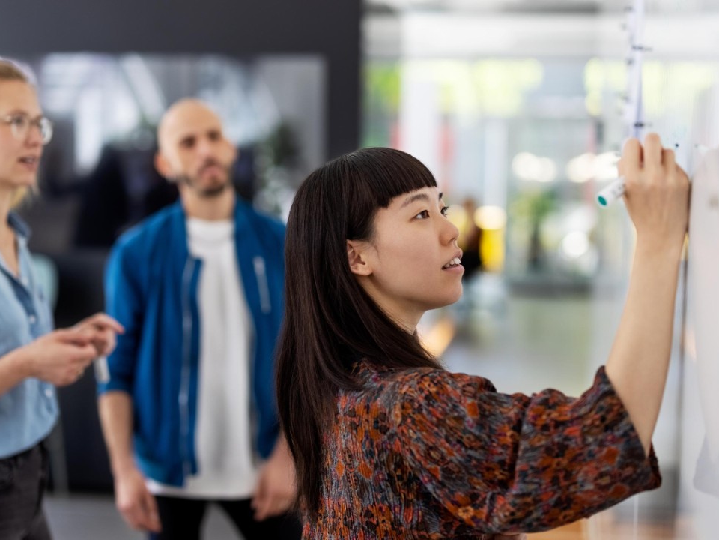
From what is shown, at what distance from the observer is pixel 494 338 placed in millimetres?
11011

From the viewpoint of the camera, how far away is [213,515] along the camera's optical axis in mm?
4816

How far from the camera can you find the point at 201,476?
2.62m

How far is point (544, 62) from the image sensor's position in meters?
13.7

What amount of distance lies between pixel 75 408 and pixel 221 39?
2154 millimetres

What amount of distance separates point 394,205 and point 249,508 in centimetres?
163

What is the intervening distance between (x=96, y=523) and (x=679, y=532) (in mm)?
3664

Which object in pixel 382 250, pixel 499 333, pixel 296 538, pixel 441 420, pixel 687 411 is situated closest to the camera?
pixel 441 420

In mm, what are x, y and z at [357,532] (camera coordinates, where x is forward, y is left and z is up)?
(1183, 2, -335)

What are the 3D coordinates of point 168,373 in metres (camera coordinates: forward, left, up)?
(2.66, 0.55, -0.30)

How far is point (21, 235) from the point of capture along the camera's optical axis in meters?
2.19

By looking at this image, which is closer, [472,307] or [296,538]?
[296,538]

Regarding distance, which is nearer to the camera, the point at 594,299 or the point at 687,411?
the point at 687,411

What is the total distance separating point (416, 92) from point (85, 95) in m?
10.00

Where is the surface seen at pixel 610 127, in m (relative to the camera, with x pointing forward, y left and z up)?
(3.78, -1.02, 0.58)

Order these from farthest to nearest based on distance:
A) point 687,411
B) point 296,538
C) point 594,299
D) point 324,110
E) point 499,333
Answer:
point 499,333 → point 594,299 → point 324,110 → point 296,538 → point 687,411

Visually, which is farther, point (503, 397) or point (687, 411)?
point (687, 411)

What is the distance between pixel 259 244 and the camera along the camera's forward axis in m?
2.80

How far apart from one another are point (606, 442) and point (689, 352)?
54 cm

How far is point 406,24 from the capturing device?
42.7ft

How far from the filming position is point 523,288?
16102 mm

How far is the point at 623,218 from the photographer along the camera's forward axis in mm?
3226

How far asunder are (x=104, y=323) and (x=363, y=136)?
3.11 metres
